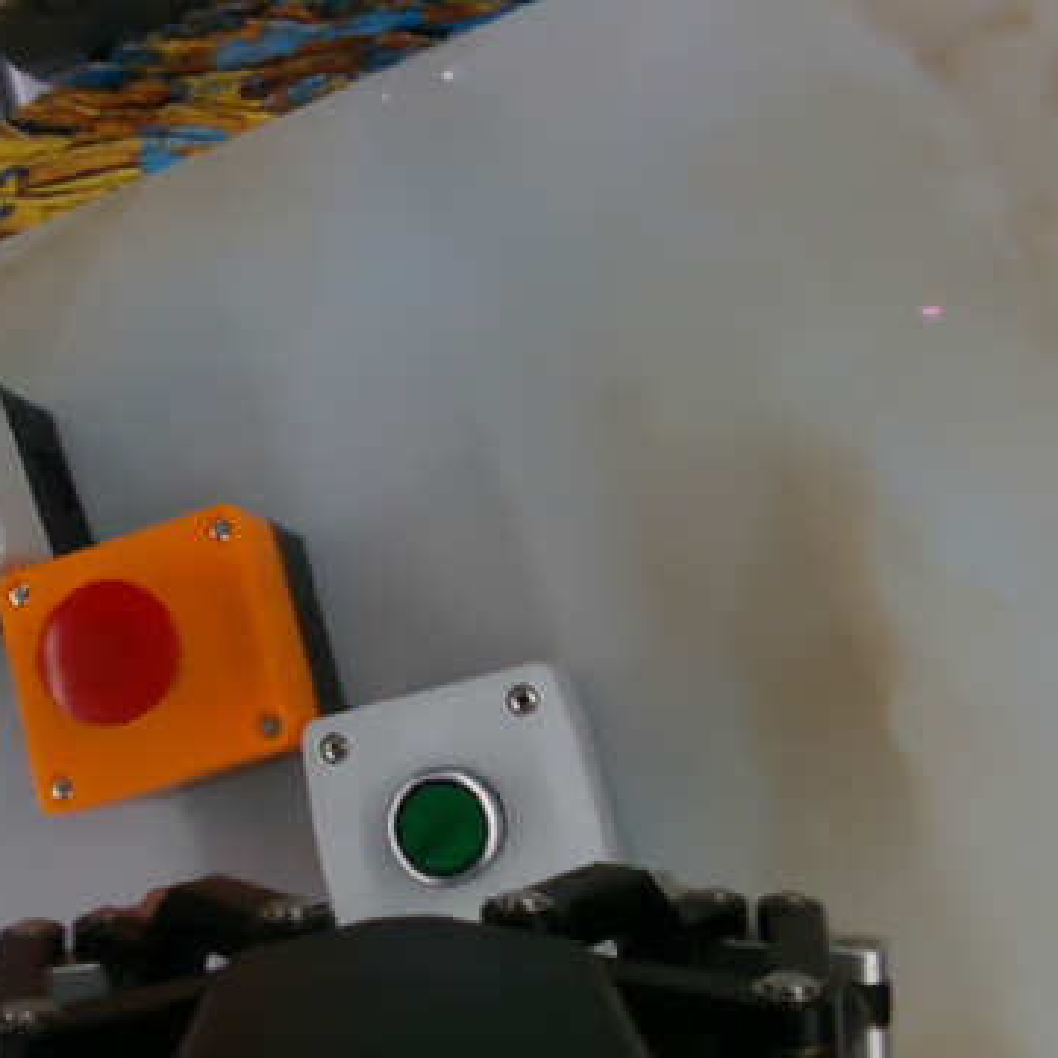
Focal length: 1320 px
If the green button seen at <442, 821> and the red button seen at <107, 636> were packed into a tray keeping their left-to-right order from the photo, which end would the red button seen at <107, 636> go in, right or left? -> left
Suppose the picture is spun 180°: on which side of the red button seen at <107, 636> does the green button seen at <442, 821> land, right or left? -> left
